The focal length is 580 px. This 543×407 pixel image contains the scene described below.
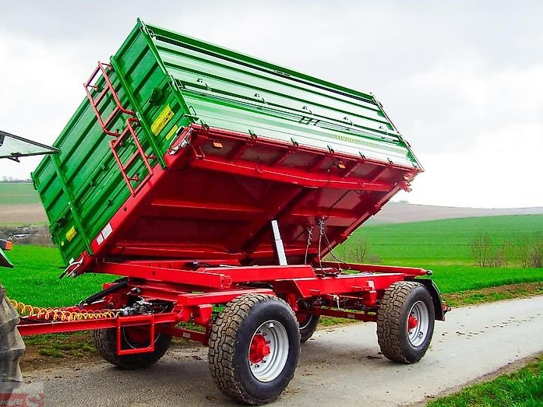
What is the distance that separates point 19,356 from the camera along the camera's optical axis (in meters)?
3.96

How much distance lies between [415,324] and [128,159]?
177 inches

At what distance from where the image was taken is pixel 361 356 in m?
8.09

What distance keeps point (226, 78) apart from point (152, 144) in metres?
1.34

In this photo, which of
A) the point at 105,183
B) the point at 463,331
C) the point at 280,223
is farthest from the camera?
the point at 463,331

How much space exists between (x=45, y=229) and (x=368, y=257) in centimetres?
1796

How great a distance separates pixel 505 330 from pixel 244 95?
683cm

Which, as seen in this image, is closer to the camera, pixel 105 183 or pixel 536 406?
pixel 536 406

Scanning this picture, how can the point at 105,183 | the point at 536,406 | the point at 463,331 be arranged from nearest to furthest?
the point at 536,406 → the point at 105,183 → the point at 463,331

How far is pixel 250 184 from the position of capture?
6857 millimetres

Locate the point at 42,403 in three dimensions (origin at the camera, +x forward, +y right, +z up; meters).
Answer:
(5.23, -2.08, -1.82)

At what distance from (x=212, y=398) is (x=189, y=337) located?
0.64 metres

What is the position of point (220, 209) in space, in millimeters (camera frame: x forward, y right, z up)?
(6996, -610, -75)

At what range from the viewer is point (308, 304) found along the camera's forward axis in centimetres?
838

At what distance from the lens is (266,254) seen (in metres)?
8.20

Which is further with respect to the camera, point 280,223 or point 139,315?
point 280,223

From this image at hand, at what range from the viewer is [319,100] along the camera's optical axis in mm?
8133

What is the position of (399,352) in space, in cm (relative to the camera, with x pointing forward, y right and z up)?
(744, 162, -189)

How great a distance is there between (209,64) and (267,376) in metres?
3.50

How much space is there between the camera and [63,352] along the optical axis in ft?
23.6

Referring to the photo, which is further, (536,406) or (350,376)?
(350,376)

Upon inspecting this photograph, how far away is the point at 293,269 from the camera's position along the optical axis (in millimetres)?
6832

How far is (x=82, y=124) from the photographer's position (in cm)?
689
